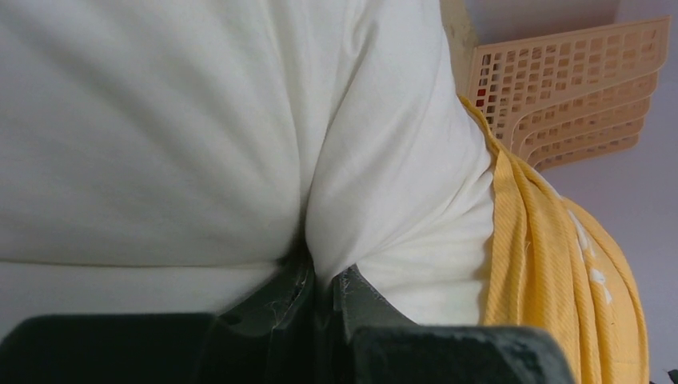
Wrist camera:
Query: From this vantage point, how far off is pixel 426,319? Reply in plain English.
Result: I'd estimate 13.8 centimetres.
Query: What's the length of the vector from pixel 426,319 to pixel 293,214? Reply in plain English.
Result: That's roughly 6.8 centimetres.
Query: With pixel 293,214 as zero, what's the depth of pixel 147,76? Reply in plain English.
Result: Estimated -2.0 centimetres.
